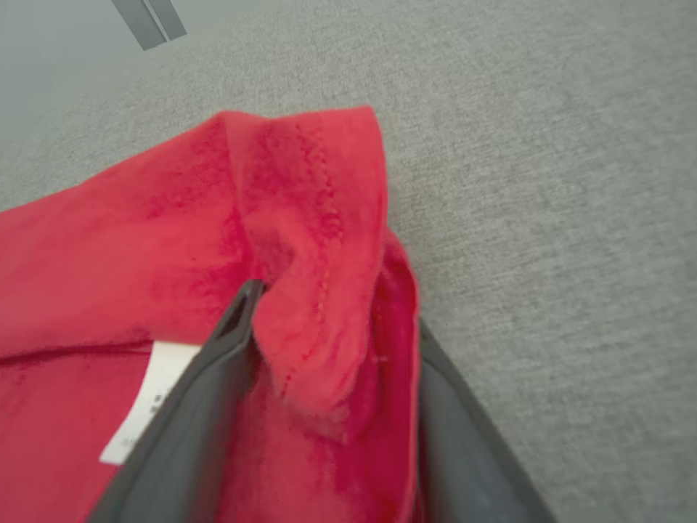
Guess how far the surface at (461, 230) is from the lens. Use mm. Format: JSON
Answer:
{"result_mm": 105}
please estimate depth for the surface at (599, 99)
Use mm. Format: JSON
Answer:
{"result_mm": 123}
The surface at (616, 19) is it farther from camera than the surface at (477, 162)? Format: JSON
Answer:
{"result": true}
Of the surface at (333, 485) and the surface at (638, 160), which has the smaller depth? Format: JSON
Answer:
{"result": "surface at (333, 485)"}
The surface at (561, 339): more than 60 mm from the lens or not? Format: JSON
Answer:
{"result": true}
